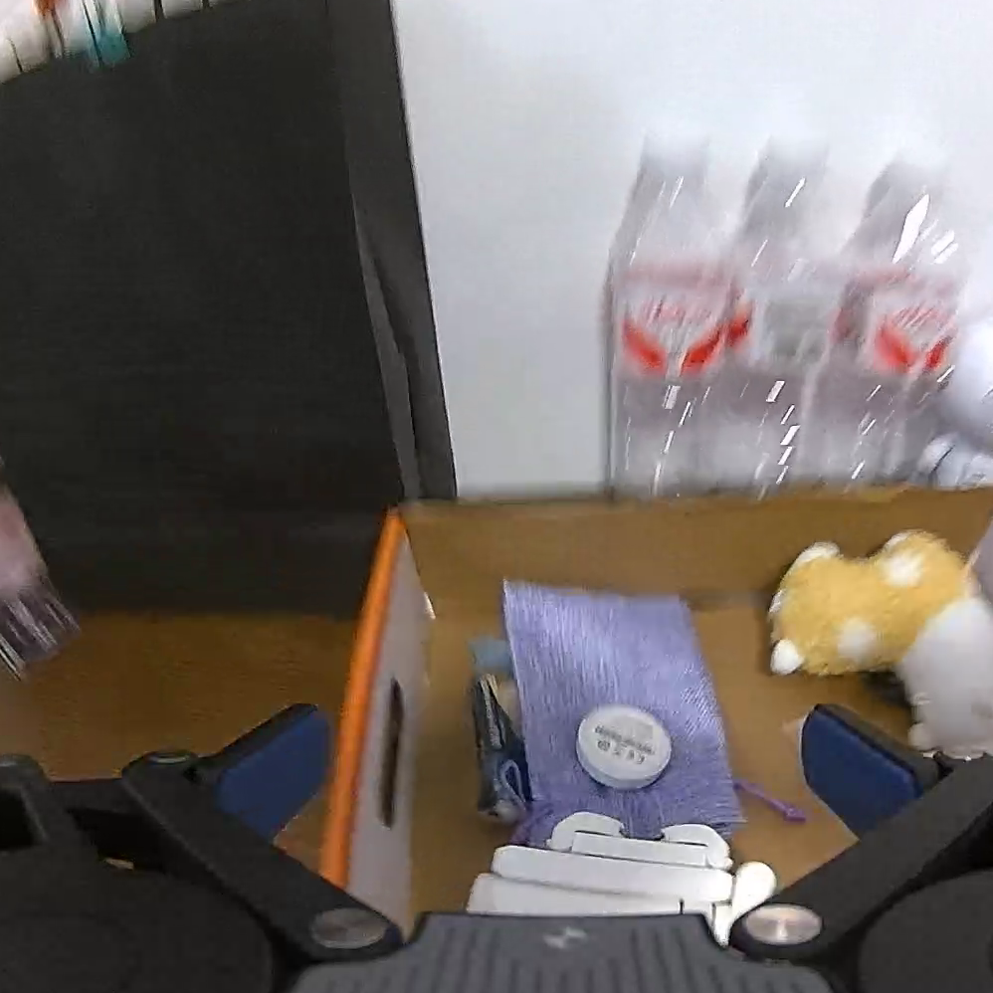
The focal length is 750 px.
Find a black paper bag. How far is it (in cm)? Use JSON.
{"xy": [176, 279], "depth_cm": 28.9}
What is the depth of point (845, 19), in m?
0.309
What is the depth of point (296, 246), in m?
0.281
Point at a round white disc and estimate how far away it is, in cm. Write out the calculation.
Position in the image: (624, 746)
Opposite edges: (575, 747), (672, 747)
Size in the image = 672 - 575 = 97 px
Actual size ≈ 4.2 cm
Distance = focal length × actual size / size in the image = 750 × 4.2 / 97 = 32.5 cm
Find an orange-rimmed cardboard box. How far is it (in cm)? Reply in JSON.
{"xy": [365, 647], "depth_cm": 28.8}
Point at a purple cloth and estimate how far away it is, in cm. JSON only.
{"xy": [609, 657], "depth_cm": 35.4}
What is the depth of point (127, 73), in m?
0.234
